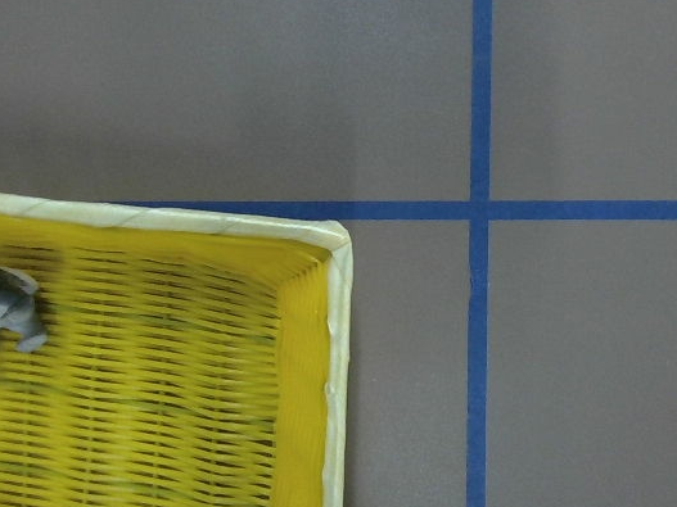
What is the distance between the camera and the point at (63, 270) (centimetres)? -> 31.8 centimetres
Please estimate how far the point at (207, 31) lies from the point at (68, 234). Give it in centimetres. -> 12.7 centimetres
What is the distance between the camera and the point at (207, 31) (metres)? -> 0.314 metres
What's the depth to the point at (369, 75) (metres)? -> 0.308 metres
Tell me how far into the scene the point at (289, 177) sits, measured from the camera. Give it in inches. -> 12.4 inches
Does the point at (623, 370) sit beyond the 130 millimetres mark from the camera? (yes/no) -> yes
